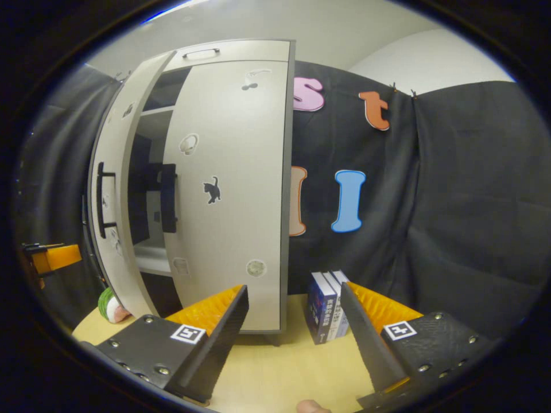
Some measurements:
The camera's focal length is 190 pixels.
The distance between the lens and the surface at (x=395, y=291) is 84 centimetres.
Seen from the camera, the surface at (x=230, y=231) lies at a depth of 38 centimetres.
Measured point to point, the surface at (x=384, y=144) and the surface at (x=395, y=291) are 98 centimetres apart.
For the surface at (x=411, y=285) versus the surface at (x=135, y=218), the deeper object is the surface at (x=411, y=285).
